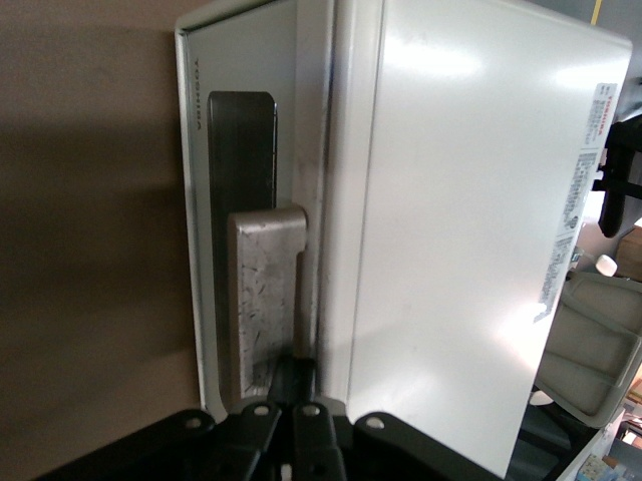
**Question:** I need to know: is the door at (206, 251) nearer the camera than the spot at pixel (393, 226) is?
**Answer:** no

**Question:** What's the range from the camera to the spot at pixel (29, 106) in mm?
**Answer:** 232 mm

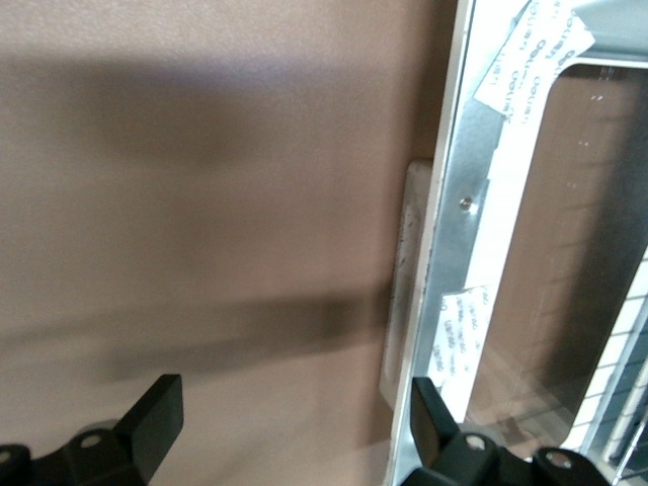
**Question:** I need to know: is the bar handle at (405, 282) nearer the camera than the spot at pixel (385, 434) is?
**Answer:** yes

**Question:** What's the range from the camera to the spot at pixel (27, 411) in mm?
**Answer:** 159 mm

